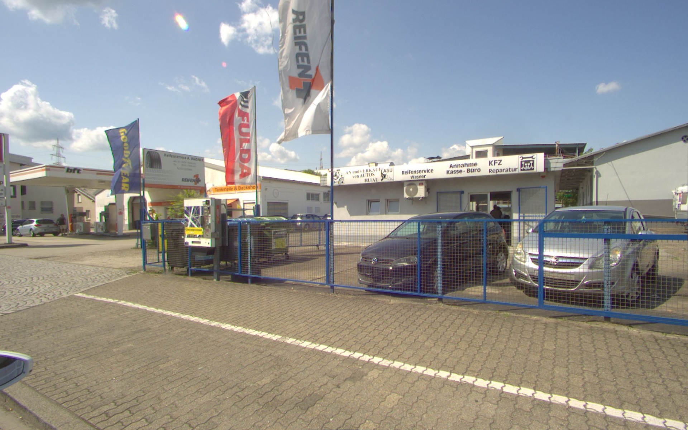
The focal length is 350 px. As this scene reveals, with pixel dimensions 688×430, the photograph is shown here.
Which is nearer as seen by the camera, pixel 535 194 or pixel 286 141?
pixel 286 141

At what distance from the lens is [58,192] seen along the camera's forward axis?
5006 cm

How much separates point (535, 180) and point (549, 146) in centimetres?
6499

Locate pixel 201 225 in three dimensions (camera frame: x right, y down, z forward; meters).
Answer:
(-3.13, 0.08, 7.71)

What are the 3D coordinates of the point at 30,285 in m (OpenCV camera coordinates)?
(-6.85, 1.35, 7.69)

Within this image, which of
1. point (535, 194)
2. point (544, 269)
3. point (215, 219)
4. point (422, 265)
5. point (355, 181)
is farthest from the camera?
point (355, 181)

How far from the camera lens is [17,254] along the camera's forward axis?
14.2m

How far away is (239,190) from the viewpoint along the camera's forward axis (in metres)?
31.4

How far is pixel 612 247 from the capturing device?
13.8 feet

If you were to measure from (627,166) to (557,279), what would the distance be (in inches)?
1128

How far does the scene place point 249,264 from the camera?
291 inches

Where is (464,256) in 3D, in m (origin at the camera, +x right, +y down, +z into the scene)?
(1.76, 0.48, 5.14)

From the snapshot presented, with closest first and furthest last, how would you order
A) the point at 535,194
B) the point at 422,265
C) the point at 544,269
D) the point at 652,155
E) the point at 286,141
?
the point at 544,269 → the point at 422,265 → the point at 286,141 → the point at 535,194 → the point at 652,155

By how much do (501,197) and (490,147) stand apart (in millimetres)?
57643

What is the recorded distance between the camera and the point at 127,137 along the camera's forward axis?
56.0 feet

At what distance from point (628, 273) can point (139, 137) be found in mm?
19204

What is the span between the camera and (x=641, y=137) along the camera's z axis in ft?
84.9

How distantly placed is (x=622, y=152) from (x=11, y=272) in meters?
35.4

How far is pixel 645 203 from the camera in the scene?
86.0ft

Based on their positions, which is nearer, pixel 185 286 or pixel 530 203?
pixel 185 286

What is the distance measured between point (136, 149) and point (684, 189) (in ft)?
99.5

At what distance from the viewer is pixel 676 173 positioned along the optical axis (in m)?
25.2
